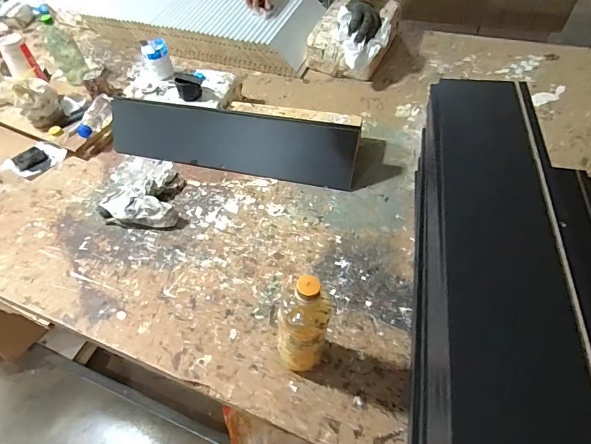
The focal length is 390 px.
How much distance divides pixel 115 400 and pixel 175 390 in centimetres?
22.9

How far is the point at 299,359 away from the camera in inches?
22.52

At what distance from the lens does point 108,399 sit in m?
1.448

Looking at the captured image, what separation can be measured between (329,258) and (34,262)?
1.990ft

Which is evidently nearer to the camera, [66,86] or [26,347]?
[66,86]

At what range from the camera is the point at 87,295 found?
2.372 ft

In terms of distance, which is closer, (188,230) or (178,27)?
(188,230)

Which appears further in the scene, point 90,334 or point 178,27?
point 178,27

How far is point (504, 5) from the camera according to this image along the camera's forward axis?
2122mm

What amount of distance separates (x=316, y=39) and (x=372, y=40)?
16.8 cm

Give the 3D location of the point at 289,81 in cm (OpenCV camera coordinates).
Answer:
(-2.1, -44.0, 123.2)

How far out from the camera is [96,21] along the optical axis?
144.2 centimetres

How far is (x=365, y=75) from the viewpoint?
3.922 feet

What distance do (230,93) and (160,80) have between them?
20.4 cm

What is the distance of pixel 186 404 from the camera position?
1.438 m

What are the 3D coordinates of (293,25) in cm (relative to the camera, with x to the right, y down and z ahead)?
(-0.8, -63.9, 128.1)

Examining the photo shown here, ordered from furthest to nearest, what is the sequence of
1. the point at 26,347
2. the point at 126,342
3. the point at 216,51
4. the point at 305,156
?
1. the point at 26,347
2. the point at 216,51
3. the point at 305,156
4. the point at 126,342

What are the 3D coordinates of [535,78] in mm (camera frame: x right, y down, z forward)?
(688, -412, 1191)

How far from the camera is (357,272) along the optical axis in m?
0.768

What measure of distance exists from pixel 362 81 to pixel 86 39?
44.67 inches

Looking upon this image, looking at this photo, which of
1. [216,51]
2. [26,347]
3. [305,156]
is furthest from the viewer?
[26,347]

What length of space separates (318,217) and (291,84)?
55.3cm

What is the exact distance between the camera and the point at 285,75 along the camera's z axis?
4.065ft
